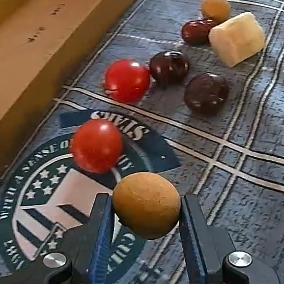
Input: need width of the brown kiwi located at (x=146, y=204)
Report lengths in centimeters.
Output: I'd put it at 2.8 cm.
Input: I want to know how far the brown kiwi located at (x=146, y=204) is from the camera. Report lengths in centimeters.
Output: About 11.0 cm.
